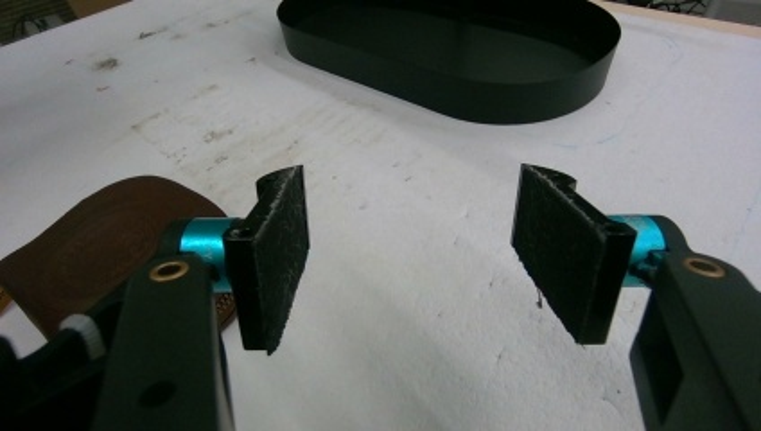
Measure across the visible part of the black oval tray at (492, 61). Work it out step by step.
Real span ≈ 22.9 cm
Opposite edges: (304, 61), (609, 61)
Apparent span = 609 - 304 = 305 px
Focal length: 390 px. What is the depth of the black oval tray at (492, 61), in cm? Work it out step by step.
Distance = focal length * real span / apparent span = 390 * 22.9 / 305 = 29.3 cm
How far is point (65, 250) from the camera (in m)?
0.178
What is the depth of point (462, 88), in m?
0.244
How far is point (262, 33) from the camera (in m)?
0.399
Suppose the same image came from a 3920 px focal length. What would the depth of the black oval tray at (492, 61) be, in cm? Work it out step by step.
Distance = focal length * real span / apparent span = 3920 * 22.9 / 305 = 294.3 cm
